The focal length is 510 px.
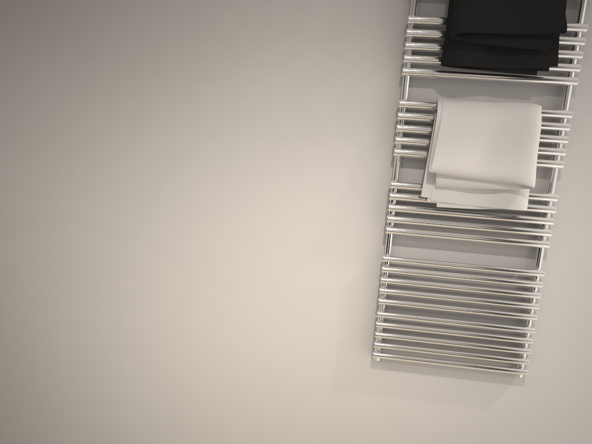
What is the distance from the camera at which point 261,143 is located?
5.15 feet

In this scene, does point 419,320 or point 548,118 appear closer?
point 548,118

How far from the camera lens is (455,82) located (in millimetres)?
1468

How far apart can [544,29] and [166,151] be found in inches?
43.9

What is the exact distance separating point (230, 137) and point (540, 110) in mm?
890

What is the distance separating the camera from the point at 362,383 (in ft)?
5.55

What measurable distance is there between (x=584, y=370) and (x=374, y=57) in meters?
1.16

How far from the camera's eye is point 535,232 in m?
1.48

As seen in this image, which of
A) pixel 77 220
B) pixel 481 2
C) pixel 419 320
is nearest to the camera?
pixel 481 2

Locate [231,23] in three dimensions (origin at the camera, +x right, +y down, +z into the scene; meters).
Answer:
(-0.19, -0.53, 1.51)

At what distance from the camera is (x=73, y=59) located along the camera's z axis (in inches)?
62.5

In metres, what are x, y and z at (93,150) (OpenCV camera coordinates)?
(-0.65, -0.17, 1.64)

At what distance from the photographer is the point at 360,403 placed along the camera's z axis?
1.71 meters

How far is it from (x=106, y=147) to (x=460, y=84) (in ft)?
3.61

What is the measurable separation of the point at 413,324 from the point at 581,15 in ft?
3.28

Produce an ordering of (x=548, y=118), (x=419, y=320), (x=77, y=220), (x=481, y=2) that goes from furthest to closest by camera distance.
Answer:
(x=77, y=220)
(x=419, y=320)
(x=548, y=118)
(x=481, y=2)

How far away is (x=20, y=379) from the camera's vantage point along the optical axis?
1850mm

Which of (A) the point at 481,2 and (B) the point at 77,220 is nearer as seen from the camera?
(A) the point at 481,2

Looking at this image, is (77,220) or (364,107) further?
(77,220)

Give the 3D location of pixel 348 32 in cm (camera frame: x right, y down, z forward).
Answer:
(15, -50, 147)

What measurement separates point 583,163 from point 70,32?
1574 millimetres

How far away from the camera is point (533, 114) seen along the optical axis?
54.5 inches

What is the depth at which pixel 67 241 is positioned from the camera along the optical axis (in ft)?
5.63
